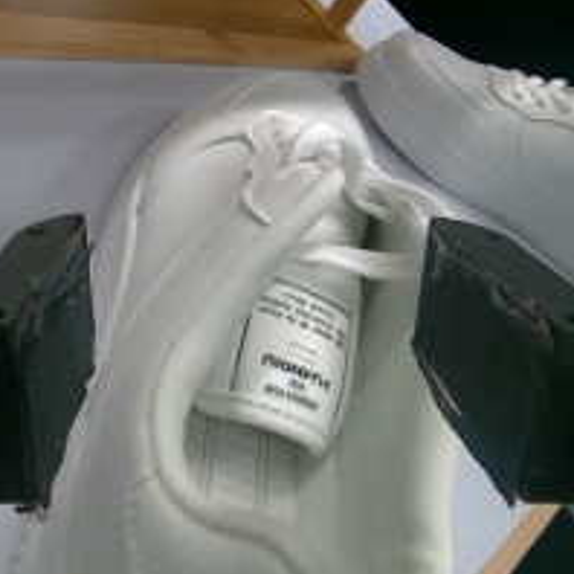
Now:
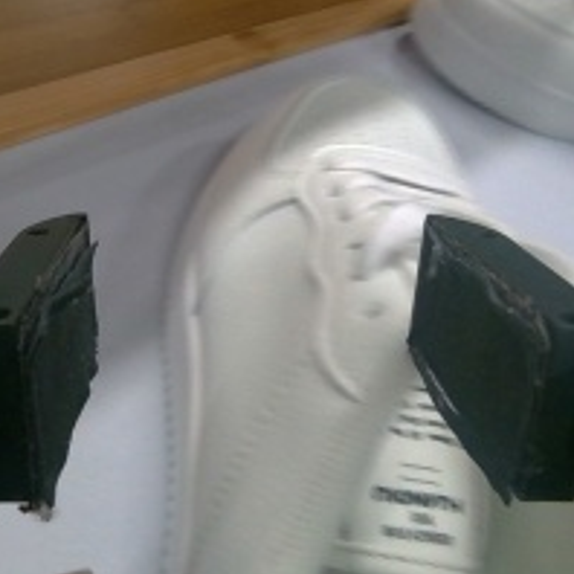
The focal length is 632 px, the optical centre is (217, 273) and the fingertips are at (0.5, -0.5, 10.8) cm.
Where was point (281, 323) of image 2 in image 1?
[211, 218]
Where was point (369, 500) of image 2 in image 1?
[259, 362]
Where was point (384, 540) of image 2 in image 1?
[265, 395]
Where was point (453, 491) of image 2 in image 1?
[325, 371]
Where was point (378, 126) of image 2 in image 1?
[318, 112]
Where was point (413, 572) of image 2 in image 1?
[282, 424]
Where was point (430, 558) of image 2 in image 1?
[298, 415]
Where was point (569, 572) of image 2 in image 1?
[402, 428]
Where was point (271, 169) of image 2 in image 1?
[224, 117]
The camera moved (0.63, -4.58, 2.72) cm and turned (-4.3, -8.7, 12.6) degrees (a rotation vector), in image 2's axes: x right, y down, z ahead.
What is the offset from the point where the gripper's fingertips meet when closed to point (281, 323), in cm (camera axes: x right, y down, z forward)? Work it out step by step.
In image 1: (211, 218)
Lens distortion: small
Without the rotation = (211, 218) rotated by (4.3, 8.7, -12.6) degrees = (290, 161)
Shift in y = 161 − 323 = -162 px
Pixels from centre = 161 − 273 = -112 px
Depth = (focal length × move down − pixels from centre × move ahead) ÷ shift = (632 × (-4.58) − (-112) × 2.72) ÷ (-162) = (-2894.56 − (-304.64)) ÷ (-162) = -2589.92 ÷ (-162) = 16.0 cm
Right of the camera = (x − centre x) × depth ÷ focal length = (281 − 217) × 16.0 ÷ 632 = 1.6 cm
Down from the camera = (y − centre y) × depth ÷ focal length = (323 − 273) × 16.0 ÷ 632 = 1.3 cm
From the fingertips = (right, down, depth) − fingertips = (1.6, 1.3, 16.0) − (0.5, -0.5, 10.8) = (1.1, 1.8, 5.2) cm
If I closed now, would that point be between the fingertips? no
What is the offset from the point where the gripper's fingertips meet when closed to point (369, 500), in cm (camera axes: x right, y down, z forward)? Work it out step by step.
In image 1: (259, 362)
Lens distortion: small
Without the rotation = (259, 362) rotated by (4.3, 8.7, -12.6) degrees = (369, 294)
Shift in y = 294 − 500 = -206 px
Pixels from centre = 294 − 273 = 21 px
Depth = (focal length × move down − pixels from centre × move ahead) ÷ shift = (632 × (-4.58) − 21 × 2.72) ÷ (-206) = (-2894.56 − 57.12) ÷ (-206) = -2951.68 ÷ (-206) = 14.3 cm
Right of the camera = (x − centre x) × depth ÷ focal length = (369 − 217) × 14.3 ÷ 632 = 3.4 cm
Down from the camera = (y − centre y) × depth ÷ focal length = (500 − 273) × 14.3 ÷ 632 = 5.1 cm
From the fingertips = (right, down, depth) − fingertips = (3.4, 5.1, 14.3) − (0.5, -0.5, 10.8) = (2.9, 5.6, 3.5) cm
If I closed now, would that point be between the fingertips? no
